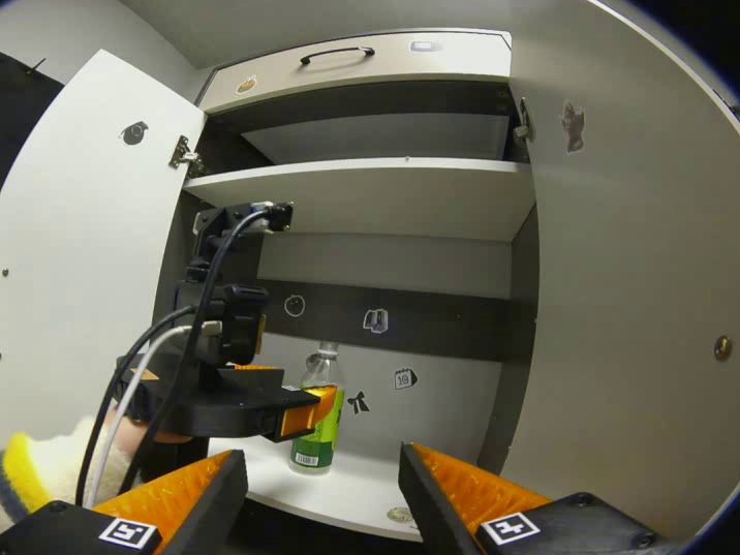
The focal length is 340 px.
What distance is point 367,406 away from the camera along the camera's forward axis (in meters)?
0.49

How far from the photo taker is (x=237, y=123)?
1.556 feet

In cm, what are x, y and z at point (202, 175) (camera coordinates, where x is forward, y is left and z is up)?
(44.8, 25.6, 19.1)

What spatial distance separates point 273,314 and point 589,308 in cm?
51.1

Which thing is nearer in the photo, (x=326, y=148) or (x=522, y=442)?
(x=522, y=442)

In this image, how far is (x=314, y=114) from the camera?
18.06 inches

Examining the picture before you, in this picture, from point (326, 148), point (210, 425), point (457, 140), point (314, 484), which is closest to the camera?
point (210, 425)

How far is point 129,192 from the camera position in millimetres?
322

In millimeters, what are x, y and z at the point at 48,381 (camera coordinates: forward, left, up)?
(207, 344, -122)

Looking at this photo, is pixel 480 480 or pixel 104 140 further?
pixel 104 140

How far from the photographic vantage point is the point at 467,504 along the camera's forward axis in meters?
0.08

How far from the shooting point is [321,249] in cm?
58.5

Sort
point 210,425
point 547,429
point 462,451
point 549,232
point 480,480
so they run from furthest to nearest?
point 462,451, point 549,232, point 547,429, point 210,425, point 480,480

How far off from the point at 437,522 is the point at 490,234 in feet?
1.58

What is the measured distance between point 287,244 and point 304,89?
32.4cm

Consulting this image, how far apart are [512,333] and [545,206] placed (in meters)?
0.22

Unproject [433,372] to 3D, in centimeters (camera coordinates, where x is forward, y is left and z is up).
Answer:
(48.5, -10.3, -16.4)

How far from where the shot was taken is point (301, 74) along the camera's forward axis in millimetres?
399

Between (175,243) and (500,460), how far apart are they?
538 mm

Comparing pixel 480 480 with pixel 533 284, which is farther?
pixel 533 284

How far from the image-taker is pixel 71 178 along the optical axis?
0.773 ft

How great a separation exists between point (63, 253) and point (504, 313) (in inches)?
23.67

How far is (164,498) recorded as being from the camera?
0.07m
